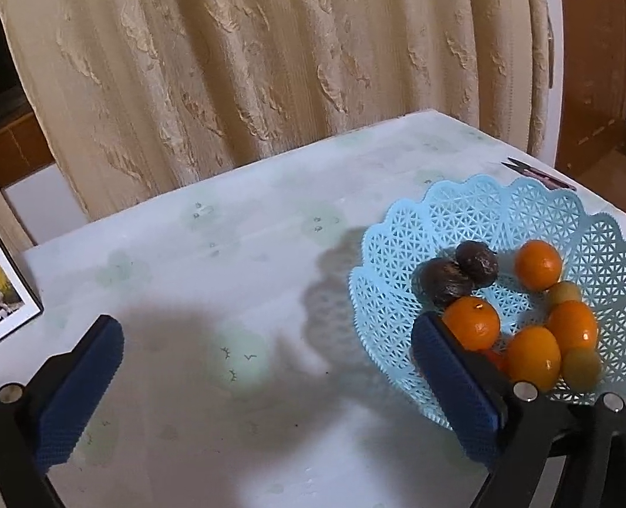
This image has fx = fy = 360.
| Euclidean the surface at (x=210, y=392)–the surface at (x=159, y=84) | 0.444 m |
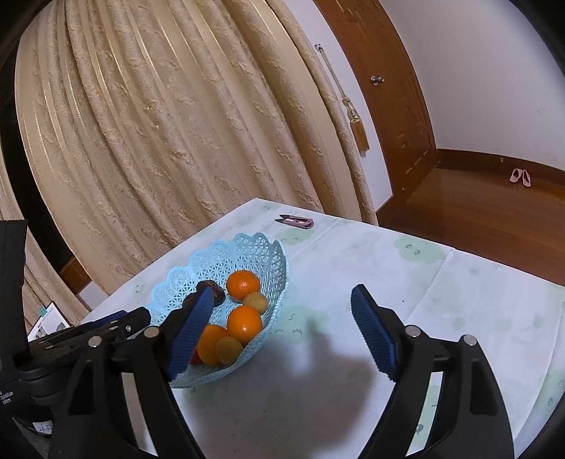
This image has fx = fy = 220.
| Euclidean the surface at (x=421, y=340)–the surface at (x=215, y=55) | 0.896 m |
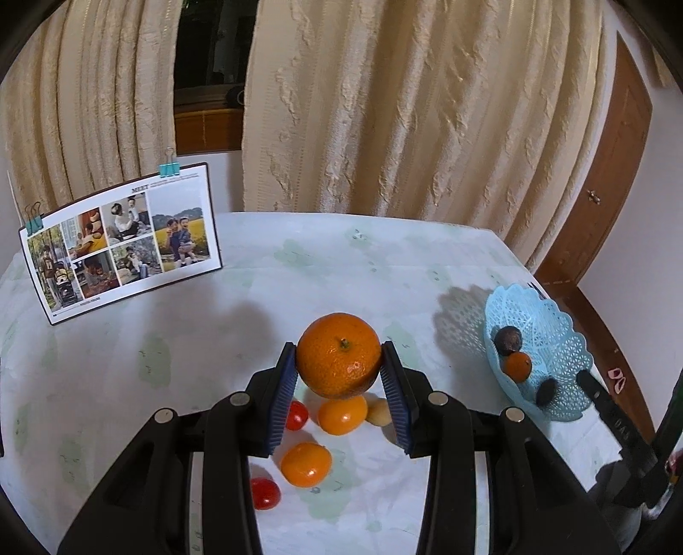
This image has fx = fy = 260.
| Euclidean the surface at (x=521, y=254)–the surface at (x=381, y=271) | 0.833 m |
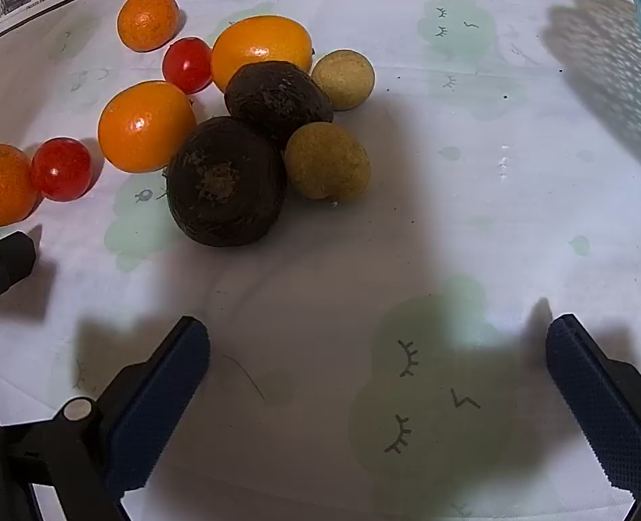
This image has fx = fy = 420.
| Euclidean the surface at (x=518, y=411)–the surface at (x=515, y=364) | 0.014 m |
